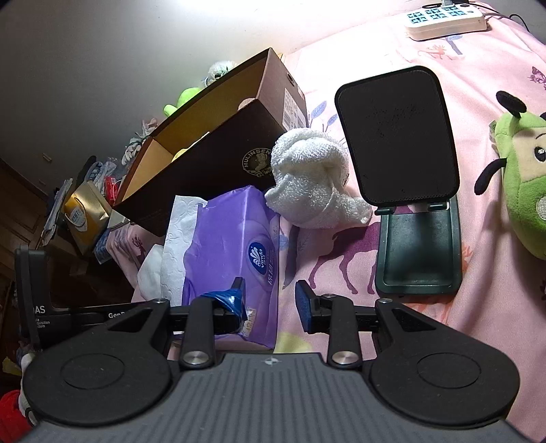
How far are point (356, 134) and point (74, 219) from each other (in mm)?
1047

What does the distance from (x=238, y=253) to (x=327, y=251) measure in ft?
0.275

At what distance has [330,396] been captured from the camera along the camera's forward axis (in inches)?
1.70

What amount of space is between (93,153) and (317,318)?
4.908ft

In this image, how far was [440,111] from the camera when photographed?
0.115 m

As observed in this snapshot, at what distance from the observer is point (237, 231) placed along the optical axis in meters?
0.227

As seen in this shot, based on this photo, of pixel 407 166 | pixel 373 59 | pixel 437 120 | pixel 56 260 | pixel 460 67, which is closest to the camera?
pixel 437 120

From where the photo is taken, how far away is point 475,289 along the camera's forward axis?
0.128 metres

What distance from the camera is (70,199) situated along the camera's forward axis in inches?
30.35

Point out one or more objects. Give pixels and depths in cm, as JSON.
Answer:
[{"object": "white knotted towel", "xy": [314, 181], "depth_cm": 20.8}, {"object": "dark phone stand", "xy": [402, 142], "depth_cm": 13.8}]

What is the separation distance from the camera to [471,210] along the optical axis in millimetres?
164

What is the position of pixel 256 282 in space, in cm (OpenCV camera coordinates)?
(-1.3, 5.1, 20.7)

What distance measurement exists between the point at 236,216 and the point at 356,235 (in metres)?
0.113

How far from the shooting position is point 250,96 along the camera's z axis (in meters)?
0.427

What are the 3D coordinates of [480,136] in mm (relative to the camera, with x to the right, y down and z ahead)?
(212, -87, 184)

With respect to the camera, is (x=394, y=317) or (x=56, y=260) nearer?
(x=394, y=317)

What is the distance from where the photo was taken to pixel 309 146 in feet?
0.664

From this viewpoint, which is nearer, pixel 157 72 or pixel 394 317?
pixel 394 317
